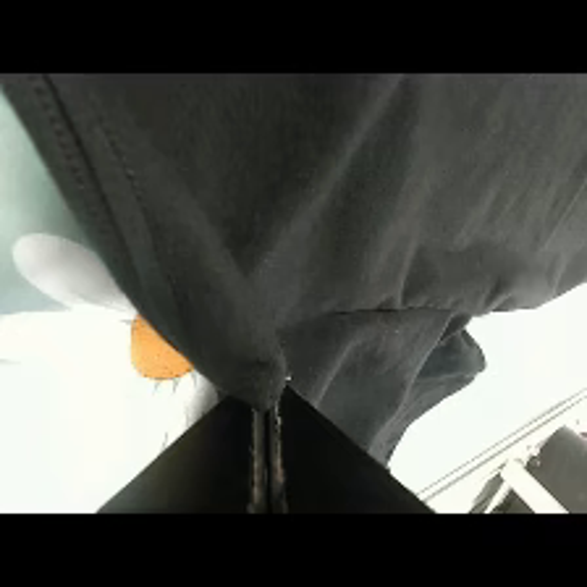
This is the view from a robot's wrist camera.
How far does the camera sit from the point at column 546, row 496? roughly 56.0cm
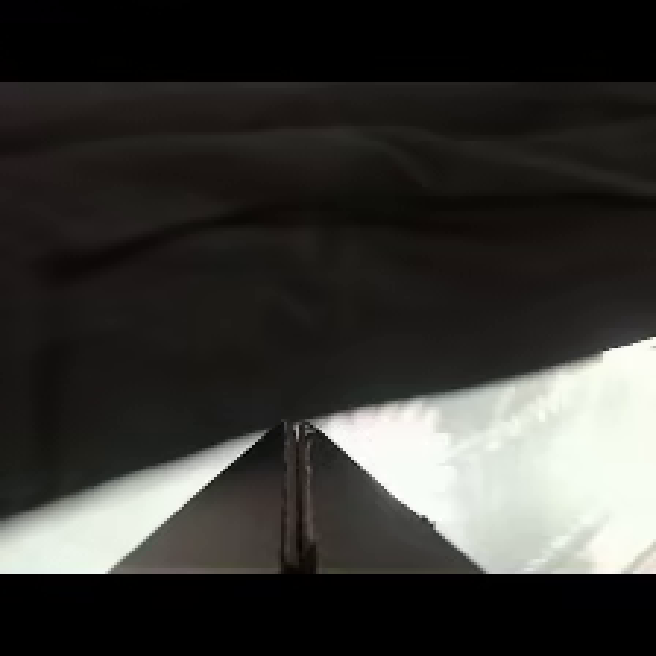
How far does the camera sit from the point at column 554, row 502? roughly 47.2cm
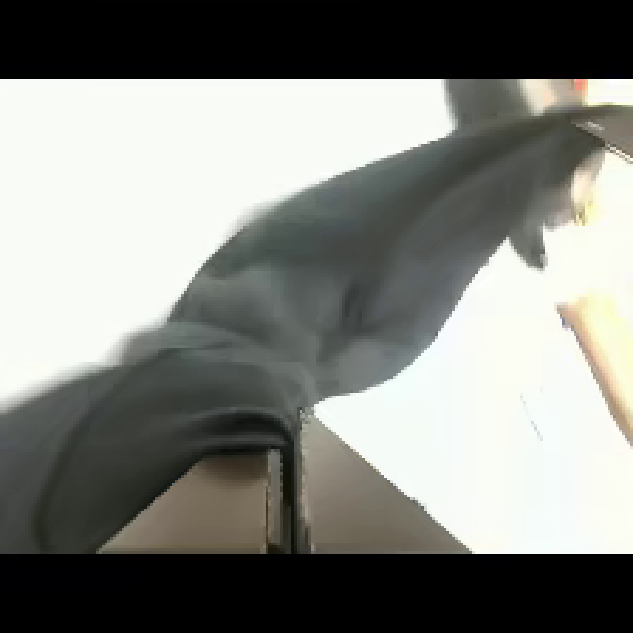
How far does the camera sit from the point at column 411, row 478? roughly 73.6cm
